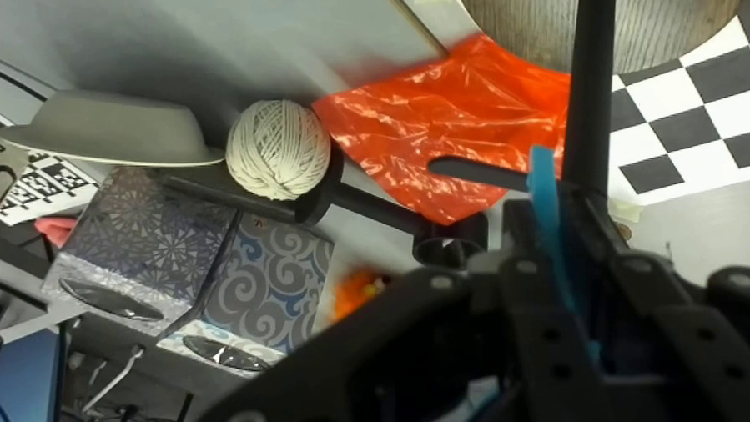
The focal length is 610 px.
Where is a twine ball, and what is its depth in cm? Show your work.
Pixel: (278, 153)
Edge pixels: (228, 135), (327, 163)
Span in the image = √((327 - 228)² + (163 - 135)²) = 103 px
Actual span ≈ 7.6 cm
Depth = focal length × actual span / span in the image = 610 × 7.6 / 103 = 45.0 cm
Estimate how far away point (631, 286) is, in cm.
11.9
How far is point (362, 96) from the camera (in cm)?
42.7
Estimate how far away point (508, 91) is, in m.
0.43
